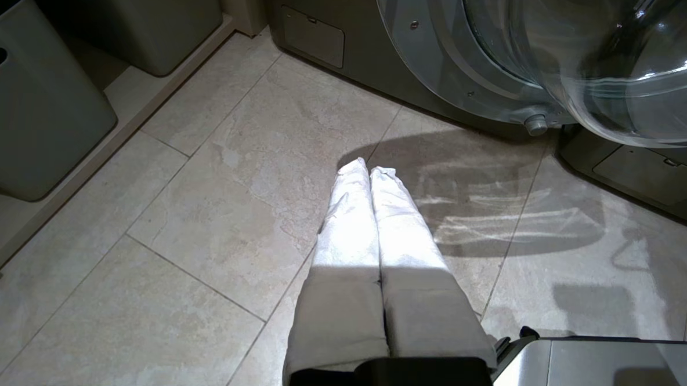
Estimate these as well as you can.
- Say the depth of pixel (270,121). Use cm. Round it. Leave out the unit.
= 87
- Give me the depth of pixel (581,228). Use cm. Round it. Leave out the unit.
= 77
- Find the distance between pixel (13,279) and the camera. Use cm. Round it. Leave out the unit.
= 69
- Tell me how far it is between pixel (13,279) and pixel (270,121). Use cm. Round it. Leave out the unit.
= 59
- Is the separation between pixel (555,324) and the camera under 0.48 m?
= nope
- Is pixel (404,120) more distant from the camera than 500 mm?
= yep
